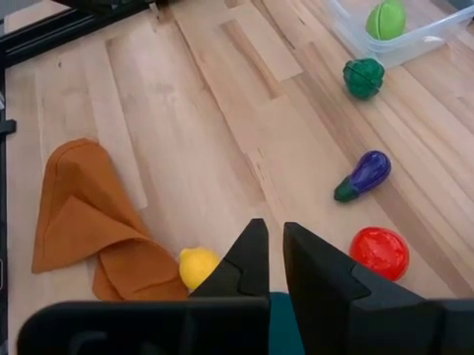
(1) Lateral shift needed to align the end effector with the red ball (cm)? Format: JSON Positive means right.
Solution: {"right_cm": 12.0}
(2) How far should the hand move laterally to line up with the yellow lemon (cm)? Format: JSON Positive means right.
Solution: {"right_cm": -5.2}
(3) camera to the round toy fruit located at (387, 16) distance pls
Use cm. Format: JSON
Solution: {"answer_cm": 43.4}
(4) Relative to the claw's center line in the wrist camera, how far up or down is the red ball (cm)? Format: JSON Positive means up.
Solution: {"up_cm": -11.1}
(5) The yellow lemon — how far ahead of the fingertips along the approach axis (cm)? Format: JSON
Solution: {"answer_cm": 17.9}
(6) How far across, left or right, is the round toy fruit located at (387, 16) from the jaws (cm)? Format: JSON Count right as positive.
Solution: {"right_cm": 19.1}
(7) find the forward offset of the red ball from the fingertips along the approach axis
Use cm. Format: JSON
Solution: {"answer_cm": 16.3}
